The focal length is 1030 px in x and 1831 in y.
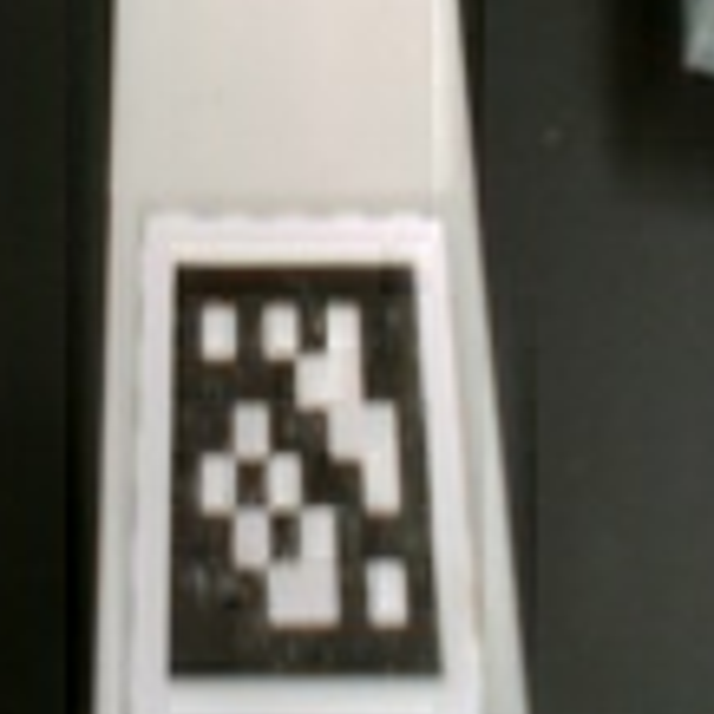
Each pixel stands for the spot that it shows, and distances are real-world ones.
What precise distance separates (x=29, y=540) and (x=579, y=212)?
3.71 inches

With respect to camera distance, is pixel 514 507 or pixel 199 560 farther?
pixel 514 507

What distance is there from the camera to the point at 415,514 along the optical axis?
0.08m

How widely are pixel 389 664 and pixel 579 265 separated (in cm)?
10.8

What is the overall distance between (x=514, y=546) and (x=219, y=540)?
9.1cm

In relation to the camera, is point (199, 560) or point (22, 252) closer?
point (199, 560)

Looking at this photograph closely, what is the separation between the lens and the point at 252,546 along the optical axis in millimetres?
76

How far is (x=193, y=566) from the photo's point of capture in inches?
2.96

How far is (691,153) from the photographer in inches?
7.21

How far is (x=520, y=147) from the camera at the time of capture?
18.0 cm

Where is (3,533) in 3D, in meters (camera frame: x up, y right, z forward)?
(-0.015, -0.053, 0.152)

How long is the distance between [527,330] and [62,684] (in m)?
0.08

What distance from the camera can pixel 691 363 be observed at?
0.564 ft

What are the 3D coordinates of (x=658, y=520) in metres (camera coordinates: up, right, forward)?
(-0.014, 0.045, 0.164)

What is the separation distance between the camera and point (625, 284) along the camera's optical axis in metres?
0.17

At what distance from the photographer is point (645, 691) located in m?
0.16

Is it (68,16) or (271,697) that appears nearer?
(271,697)

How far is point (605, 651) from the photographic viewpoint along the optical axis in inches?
6.21

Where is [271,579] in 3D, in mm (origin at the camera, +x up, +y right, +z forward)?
(-9, -6, 75)

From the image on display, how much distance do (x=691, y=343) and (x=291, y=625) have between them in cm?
11.5

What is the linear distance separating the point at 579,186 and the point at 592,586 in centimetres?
4.0
